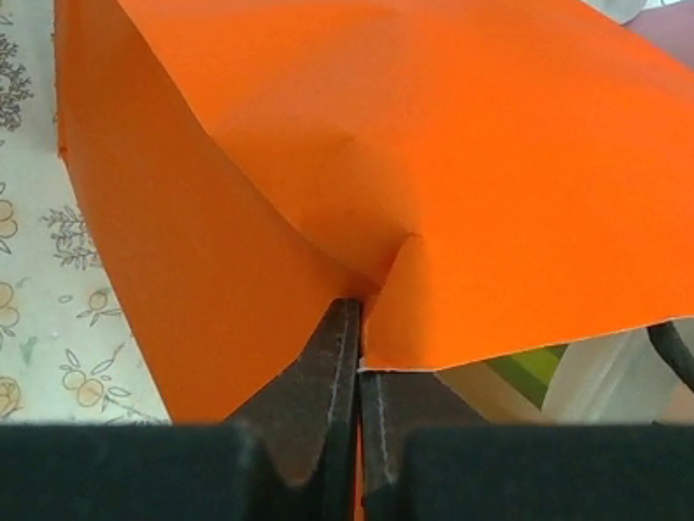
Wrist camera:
Between the point at (295, 311) and the point at (65, 369), which is nearer the lens?
Should be the point at (295, 311).

depth of the point at (305, 249)
[m]
0.139 m or so.

How far does the camera sit from the point at (346, 386) in m?
0.098 m.

Tell me the distance between the camera and the point at (514, 242). [m]
It's 0.135 m away.

